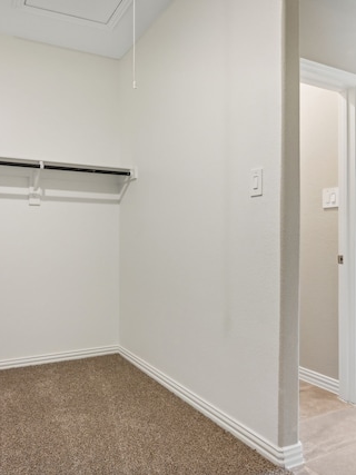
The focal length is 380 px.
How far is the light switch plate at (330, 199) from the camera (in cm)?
234.8
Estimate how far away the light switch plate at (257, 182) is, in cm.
164.6
